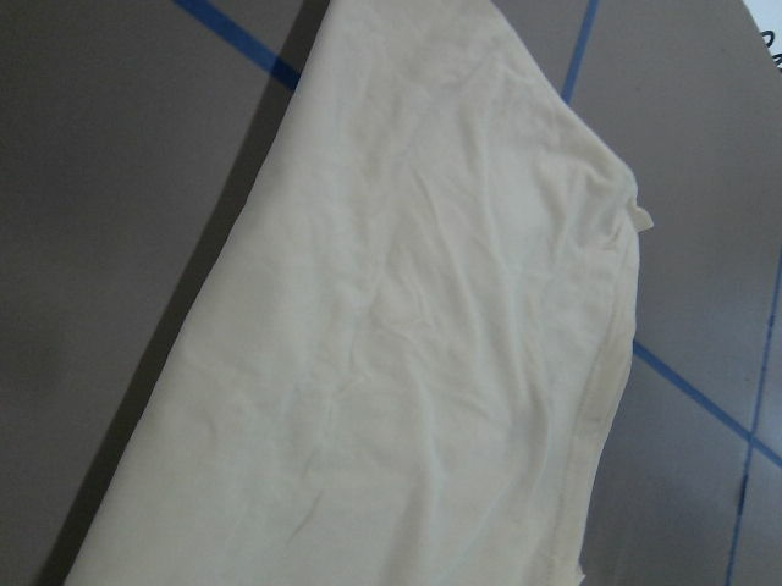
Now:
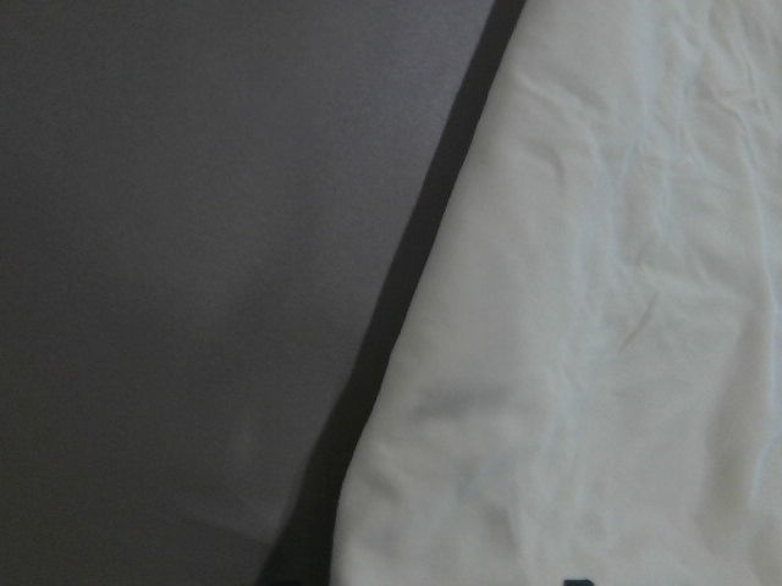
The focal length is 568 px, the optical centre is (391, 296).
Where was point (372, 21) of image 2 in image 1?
[45, 324]
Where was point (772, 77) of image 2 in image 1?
[440, 300]
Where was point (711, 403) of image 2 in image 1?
[379, 568]
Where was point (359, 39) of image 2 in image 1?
[32, 341]
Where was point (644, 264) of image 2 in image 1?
[313, 472]
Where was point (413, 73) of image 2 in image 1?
[87, 359]
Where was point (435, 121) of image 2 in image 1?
[109, 393]
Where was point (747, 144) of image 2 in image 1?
[416, 356]
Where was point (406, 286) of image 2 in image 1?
[76, 534]
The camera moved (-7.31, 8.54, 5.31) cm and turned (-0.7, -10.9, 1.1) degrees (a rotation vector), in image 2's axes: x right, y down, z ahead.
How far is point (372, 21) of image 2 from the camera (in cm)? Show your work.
Same point in image 1: (45, 324)
Lens distortion: small
Corrected for the turn = (45, 324) rotated by (0.7, 10.9, -1.1) degrees = (180, 320)
Shift in y = 320 - 21 = 299 px
Pixels from centre = 320 - 296 = 24 px
Depth = (focal length * move down - pixels from centre * move ahead) / shift = (568 * 8.54 - 24 * 5.31) / 299 = (4850.72 - 127.44) / 299 = 4723.28 / 299 = 15.8 cm
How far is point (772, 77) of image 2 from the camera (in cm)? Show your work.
Same point in image 1: (440, 300)
Lens distortion: small
Corrected for the turn = (440, 300) rotated by (0.7, 10.9, -1.1) degrees = (552, 291)
Shift in x = 552 - 772 = -220 px
Pixels from centre = 552 - 391 = 161 px
Depth = (focal length * move right - pixels from centre * move ahead) / shift = (568 * (-7.31) - 161 * 5.31) / (-220) = (-4152.08 - 854.91) / (-220) = -5006.99 / (-220) = 22.8 cm
